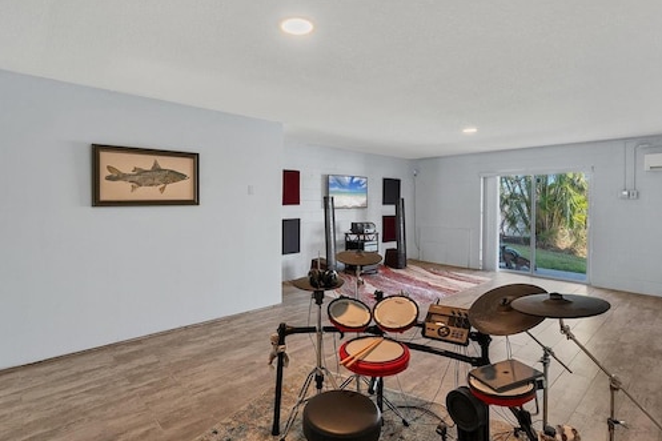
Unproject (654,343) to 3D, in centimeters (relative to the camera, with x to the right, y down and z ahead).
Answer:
(322, 121, 371)

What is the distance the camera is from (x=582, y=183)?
20.3 feet

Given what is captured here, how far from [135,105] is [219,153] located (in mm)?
953

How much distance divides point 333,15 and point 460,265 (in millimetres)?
6827

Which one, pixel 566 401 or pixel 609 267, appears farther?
pixel 609 267

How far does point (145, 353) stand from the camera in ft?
10.9

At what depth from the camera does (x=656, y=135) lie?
5.27 m

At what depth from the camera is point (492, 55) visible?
7.82ft

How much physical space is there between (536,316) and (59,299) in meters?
3.55

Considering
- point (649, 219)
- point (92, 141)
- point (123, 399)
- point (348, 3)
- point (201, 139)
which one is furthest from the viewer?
point (649, 219)

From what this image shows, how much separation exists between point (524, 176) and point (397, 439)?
19.9ft

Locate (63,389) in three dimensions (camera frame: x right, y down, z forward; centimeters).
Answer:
(-194, 122, 272)

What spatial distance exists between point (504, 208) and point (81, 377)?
23.4 feet

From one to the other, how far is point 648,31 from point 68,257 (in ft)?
14.5

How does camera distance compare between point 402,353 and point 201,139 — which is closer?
point 402,353

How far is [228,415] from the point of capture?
96.3 inches

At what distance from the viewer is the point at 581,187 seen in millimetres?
6205

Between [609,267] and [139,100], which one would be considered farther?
[609,267]

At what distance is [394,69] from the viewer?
268cm

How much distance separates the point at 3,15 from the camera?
1.94 metres

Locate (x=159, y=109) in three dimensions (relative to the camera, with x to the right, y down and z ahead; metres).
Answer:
(-1.73, -1.12, 3.62)

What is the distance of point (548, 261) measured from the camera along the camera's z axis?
21.9 feet

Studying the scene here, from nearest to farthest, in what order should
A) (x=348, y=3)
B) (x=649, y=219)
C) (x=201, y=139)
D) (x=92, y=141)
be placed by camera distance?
(x=348, y=3) < (x=92, y=141) < (x=201, y=139) < (x=649, y=219)
